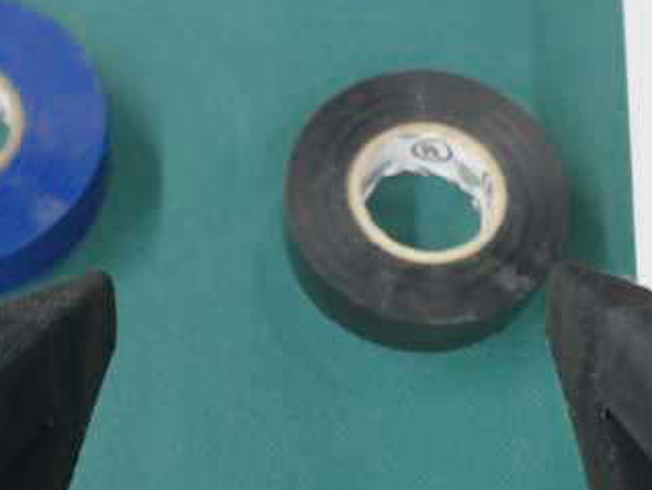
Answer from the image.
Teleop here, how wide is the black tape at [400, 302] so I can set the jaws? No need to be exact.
0.06 m

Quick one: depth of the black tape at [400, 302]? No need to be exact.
0.29 m

